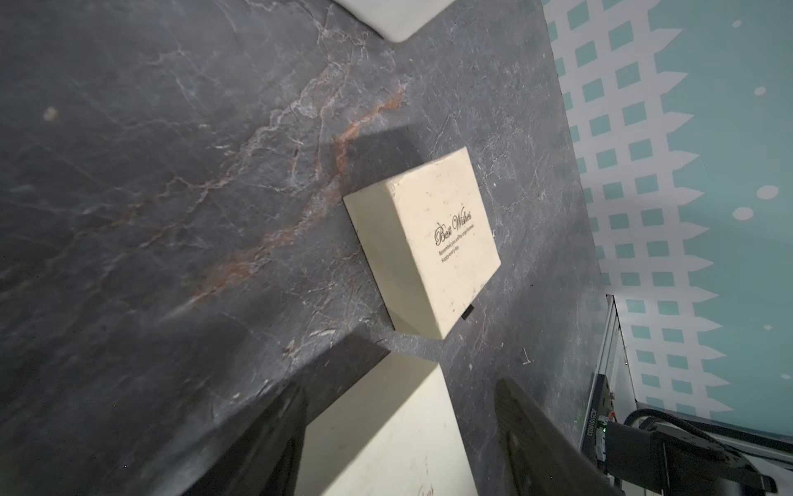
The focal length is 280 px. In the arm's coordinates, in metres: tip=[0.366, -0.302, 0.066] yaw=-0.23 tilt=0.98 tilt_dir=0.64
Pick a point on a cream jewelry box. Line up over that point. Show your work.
Cream jewelry box: pixel (419, 218)
Going straight down, the gripper lands at: (324, 372)
Offset right in the image ≈ 0.026 m
Offset up in the image ≈ 0.069 m
Image right, in the arm's axes = (cos(yaw), sin(yaw)) = (cos(-0.23), sin(-0.23)) = (0.974, -0.228)
Image up, in the arm's axes = (-sin(yaw), cos(yaw)) = (0.228, 0.974)
Move = offset right * image right + offset up * image up = 0.026 * (0.974, -0.228) + 0.069 * (0.228, 0.974) = (0.041, 0.061) m
Target = tip + move = (0.366, -0.302) + (0.041, 0.061) = (0.407, -0.241) m
Distance to move = sqrt(0.041^2 + 0.061^2) = 0.073 m
Already lined up (within 0.02 m)? 0.073 >= 0.02, so no
